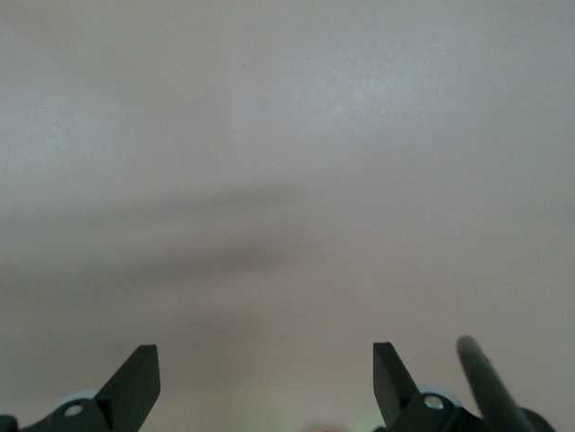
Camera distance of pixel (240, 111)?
about 57.5 cm

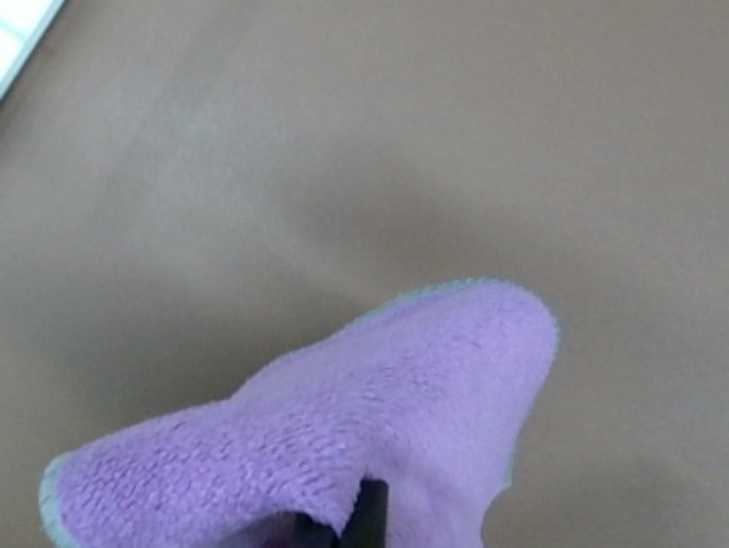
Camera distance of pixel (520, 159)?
about 48.5 cm

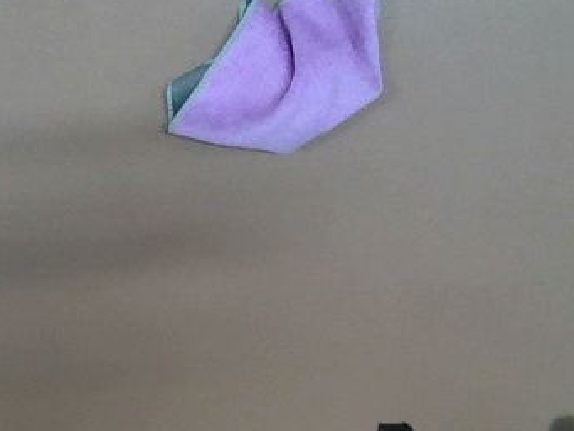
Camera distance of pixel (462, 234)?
about 63.4 cm

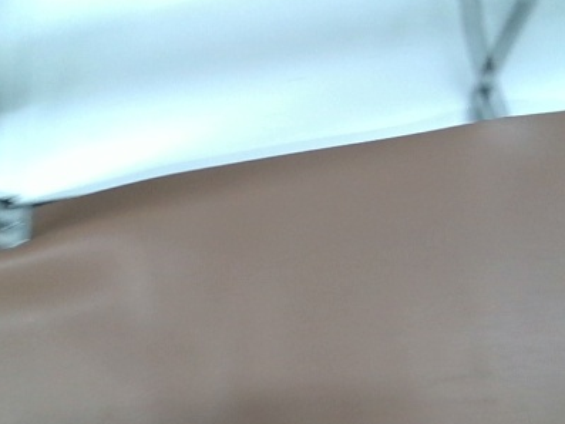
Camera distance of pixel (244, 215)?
about 50.5 cm

